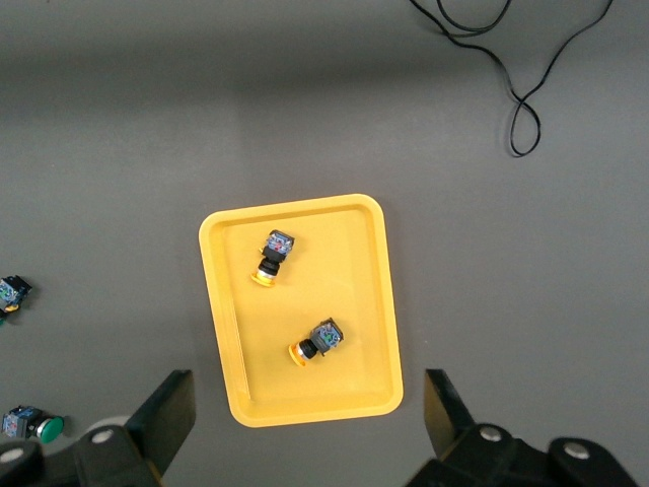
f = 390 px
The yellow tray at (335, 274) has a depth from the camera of 23.3 inches.
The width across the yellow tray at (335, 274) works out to 10.3 inches.
